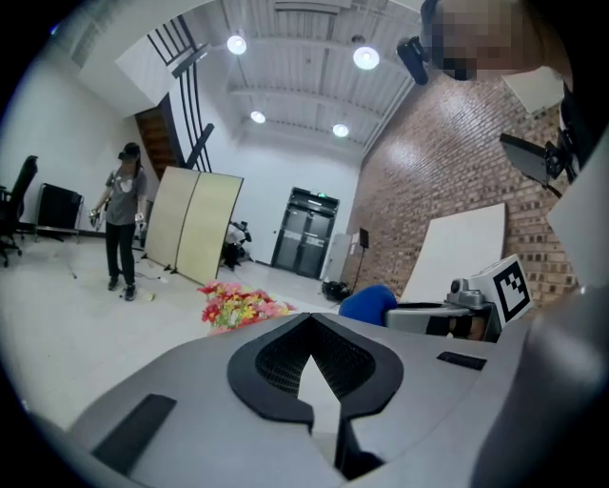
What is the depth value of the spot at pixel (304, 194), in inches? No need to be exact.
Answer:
About 214 in
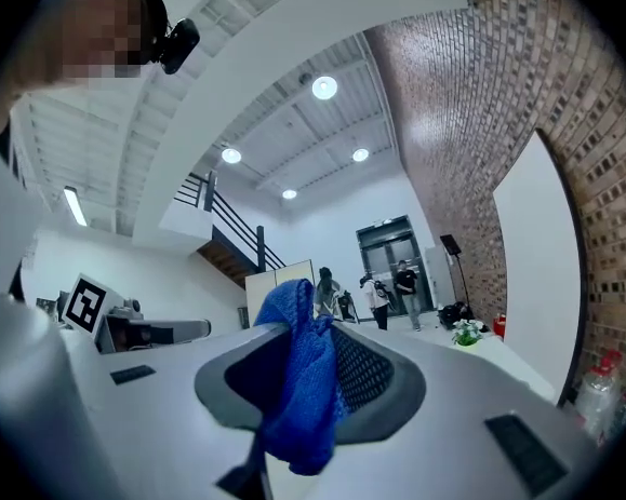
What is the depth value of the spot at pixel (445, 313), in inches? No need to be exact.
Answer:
About 108 in
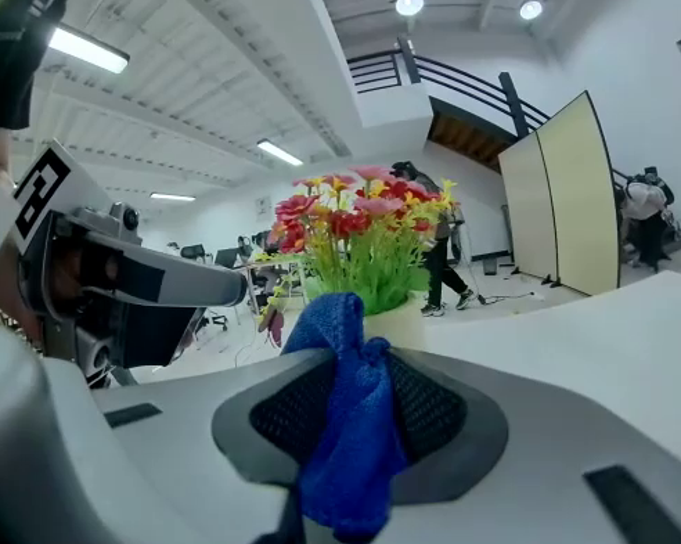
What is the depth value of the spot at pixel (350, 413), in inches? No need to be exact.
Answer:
About 4 in
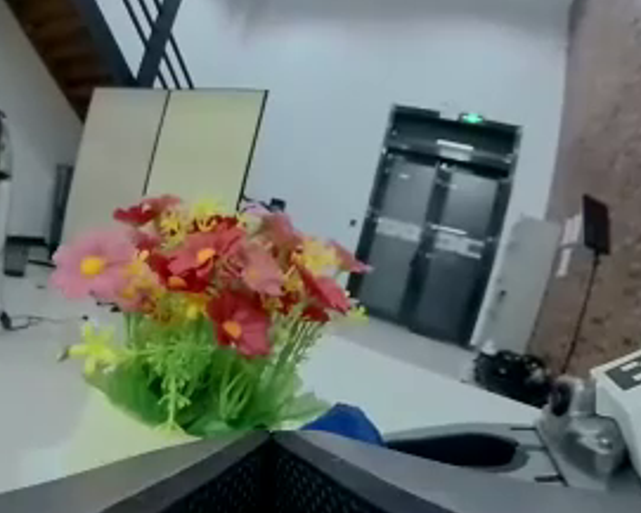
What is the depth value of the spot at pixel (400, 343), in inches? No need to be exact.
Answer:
About 171 in
